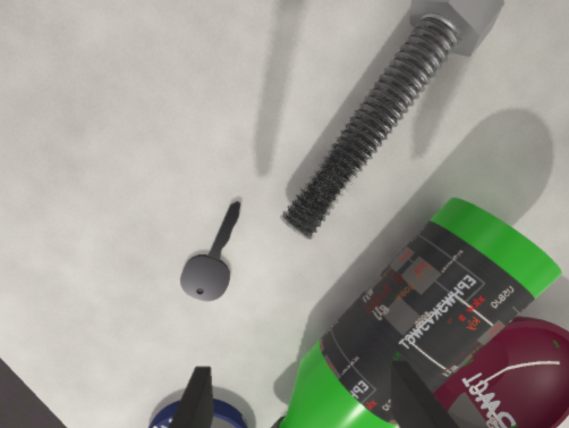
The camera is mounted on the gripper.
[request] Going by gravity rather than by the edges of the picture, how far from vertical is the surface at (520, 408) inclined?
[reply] 51°
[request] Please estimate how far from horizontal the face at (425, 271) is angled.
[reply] 65°
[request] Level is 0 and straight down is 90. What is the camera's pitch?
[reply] 73°
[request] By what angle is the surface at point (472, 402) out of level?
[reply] 25°
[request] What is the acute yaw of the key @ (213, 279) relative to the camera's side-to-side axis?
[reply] 64°
